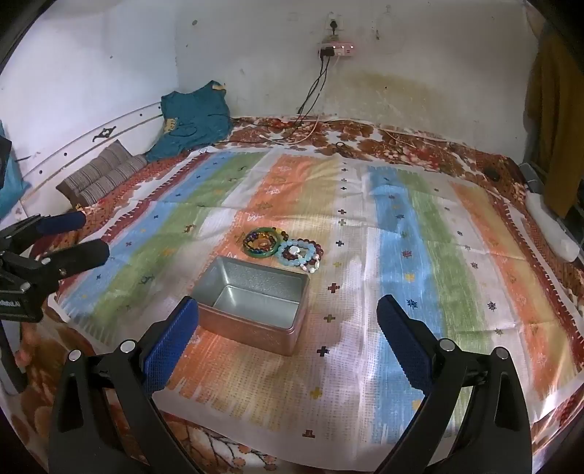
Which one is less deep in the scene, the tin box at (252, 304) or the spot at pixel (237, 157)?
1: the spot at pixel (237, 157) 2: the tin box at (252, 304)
2
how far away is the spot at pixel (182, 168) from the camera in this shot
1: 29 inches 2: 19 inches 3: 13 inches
1
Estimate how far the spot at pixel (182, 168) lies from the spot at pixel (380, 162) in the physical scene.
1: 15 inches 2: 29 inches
2
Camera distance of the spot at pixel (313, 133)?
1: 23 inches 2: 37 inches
2
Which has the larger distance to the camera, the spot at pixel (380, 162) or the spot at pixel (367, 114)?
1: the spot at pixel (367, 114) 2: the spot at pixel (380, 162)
1
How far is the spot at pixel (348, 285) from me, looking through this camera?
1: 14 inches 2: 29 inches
1
